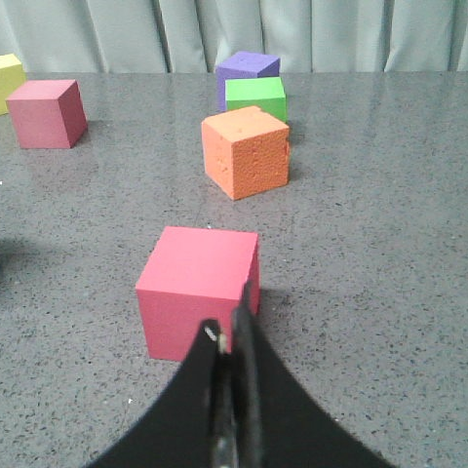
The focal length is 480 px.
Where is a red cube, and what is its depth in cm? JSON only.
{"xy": [46, 111], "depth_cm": 52.9}
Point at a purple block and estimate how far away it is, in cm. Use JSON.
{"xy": [244, 63], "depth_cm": 58.6}
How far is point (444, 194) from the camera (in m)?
0.436
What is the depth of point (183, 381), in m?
0.084
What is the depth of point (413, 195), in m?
0.438
